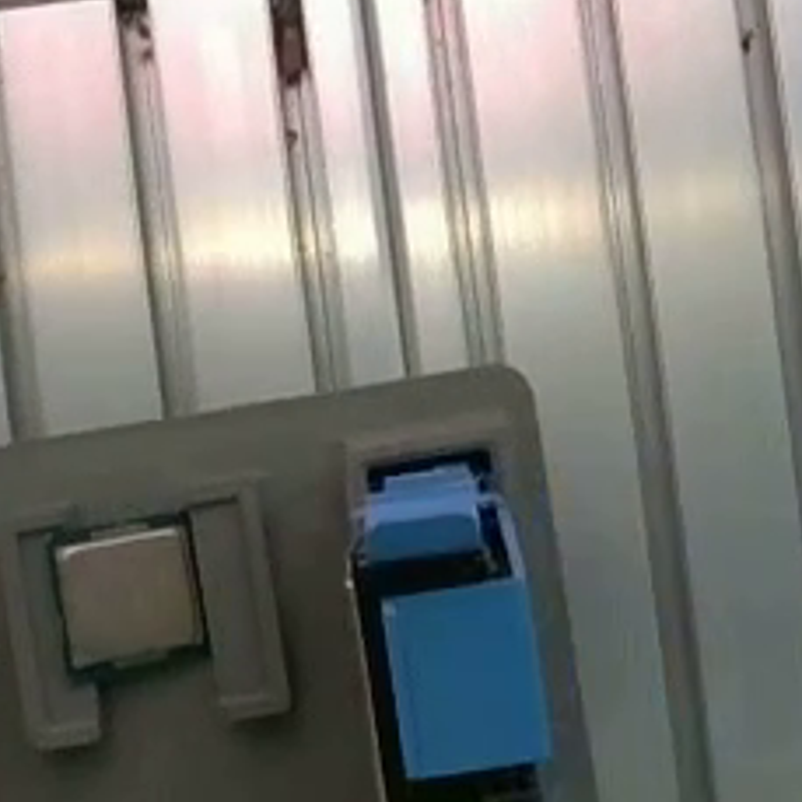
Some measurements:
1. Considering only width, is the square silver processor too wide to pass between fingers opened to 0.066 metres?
No
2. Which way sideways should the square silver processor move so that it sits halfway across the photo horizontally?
Right
